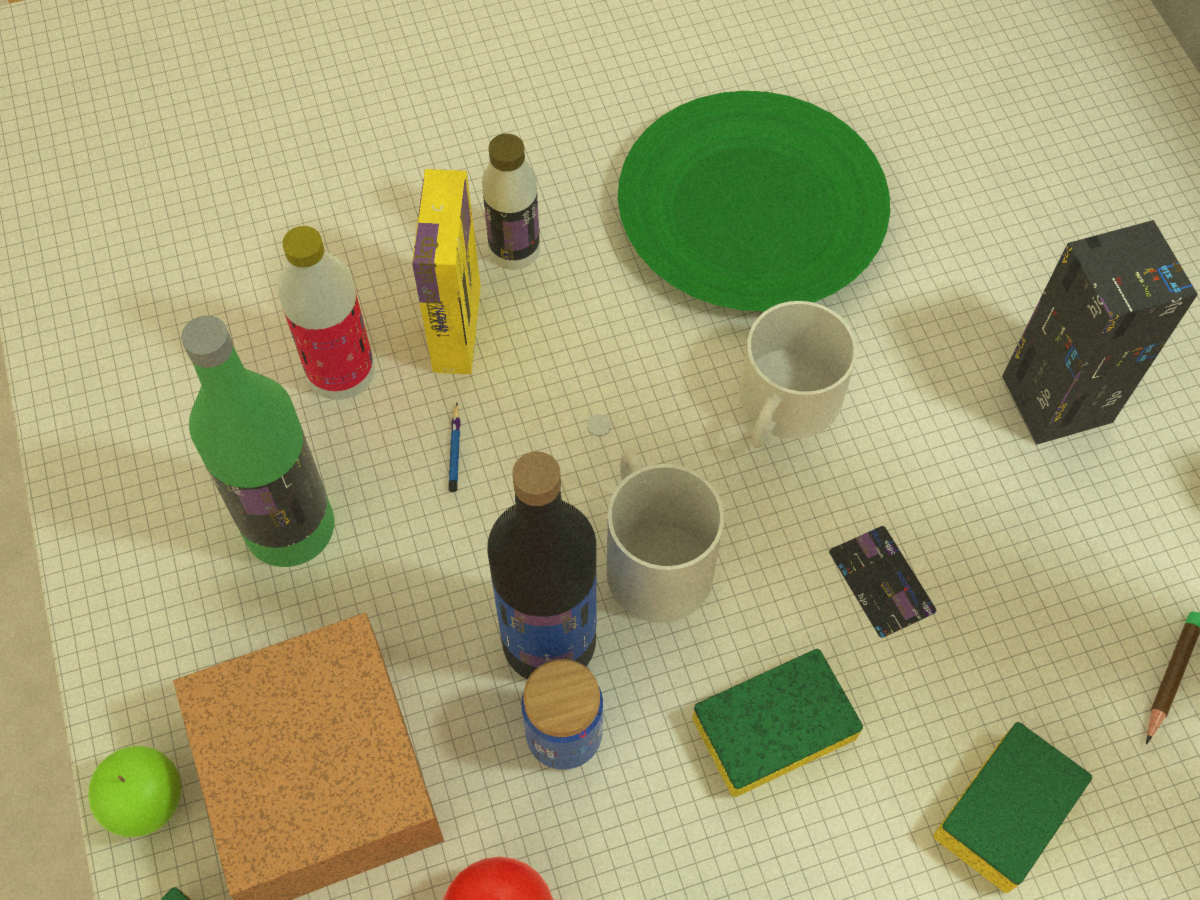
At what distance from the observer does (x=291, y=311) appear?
1.165 meters

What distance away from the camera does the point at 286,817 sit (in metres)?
1.039

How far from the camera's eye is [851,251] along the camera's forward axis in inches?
52.69

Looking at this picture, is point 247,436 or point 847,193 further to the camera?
point 847,193

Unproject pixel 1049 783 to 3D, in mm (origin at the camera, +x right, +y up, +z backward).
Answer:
(334, -248, -1091)

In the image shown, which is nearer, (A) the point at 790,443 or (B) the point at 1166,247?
(B) the point at 1166,247

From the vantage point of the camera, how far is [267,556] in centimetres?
119.4

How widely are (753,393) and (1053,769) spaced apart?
0.382 m

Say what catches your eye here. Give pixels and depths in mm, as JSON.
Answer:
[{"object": "mug", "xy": [662, 534], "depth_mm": 1220}, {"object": "jar", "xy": [562, 714], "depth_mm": 1052}]

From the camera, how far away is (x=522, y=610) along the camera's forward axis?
3.373ft

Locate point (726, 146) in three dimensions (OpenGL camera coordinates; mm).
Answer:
(121, 291, -1406)

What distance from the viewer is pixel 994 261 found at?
1.352m

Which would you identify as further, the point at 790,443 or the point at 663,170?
the point at 663,170

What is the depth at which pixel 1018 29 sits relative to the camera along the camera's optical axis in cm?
148.2

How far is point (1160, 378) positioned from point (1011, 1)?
0.451 m

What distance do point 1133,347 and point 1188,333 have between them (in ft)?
0.681

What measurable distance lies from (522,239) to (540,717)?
458 millimetres

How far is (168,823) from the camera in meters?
1.113
